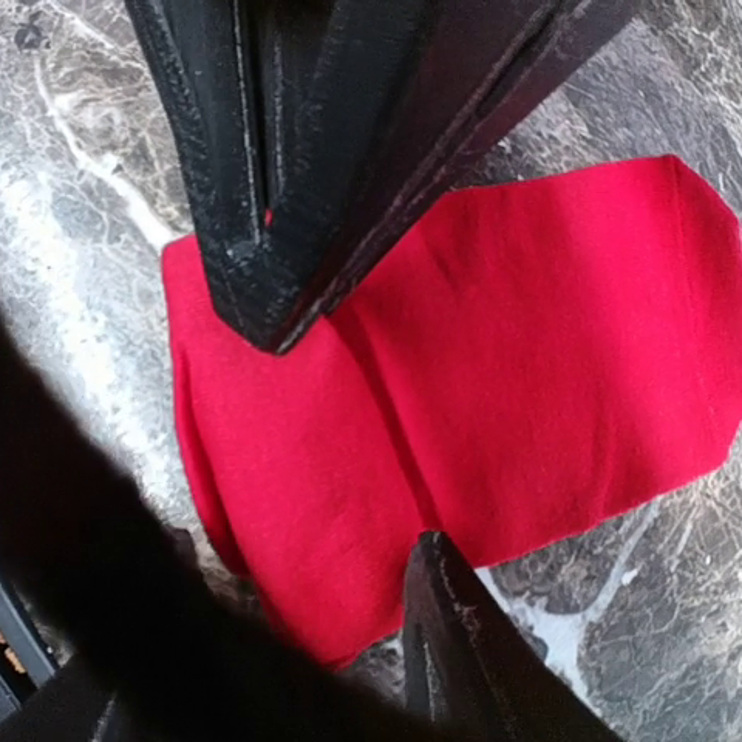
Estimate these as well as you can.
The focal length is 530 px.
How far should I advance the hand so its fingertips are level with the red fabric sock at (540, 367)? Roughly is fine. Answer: 4 cm.
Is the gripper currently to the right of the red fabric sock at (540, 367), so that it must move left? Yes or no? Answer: No.
